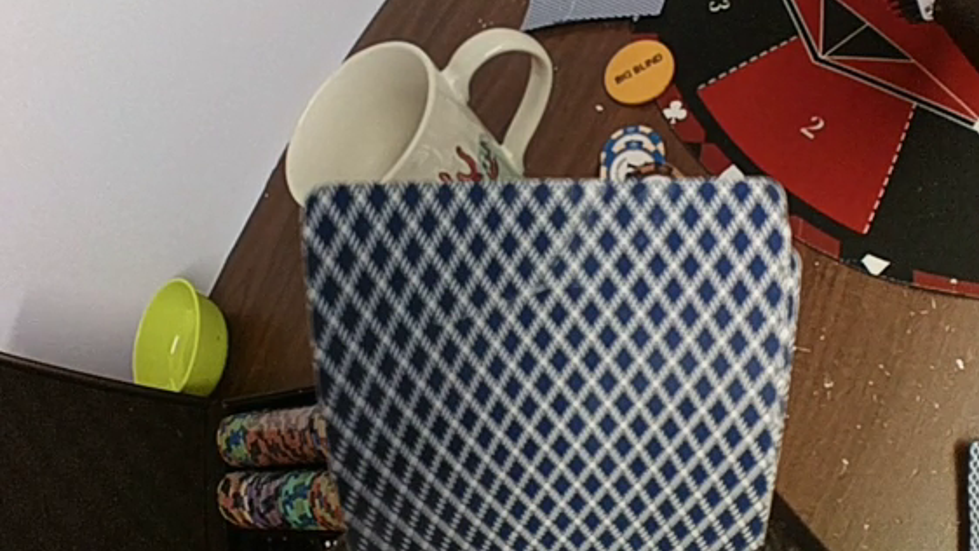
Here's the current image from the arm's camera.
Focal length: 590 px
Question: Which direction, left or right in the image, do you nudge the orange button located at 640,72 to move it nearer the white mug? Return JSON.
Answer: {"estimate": "left"}

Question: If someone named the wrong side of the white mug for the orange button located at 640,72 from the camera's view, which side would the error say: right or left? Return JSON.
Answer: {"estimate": "left"}

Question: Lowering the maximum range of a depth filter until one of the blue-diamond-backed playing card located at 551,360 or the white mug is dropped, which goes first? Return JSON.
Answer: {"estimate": "the white mug"}

